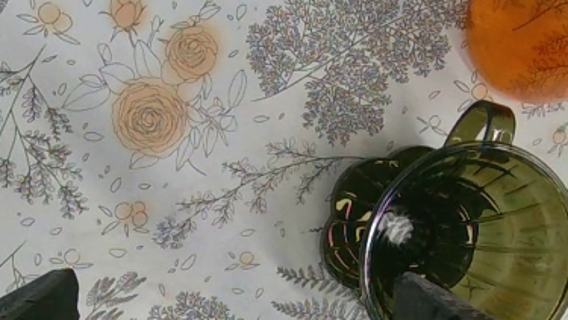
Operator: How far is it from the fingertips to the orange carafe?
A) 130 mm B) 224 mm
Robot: B) 224 mm
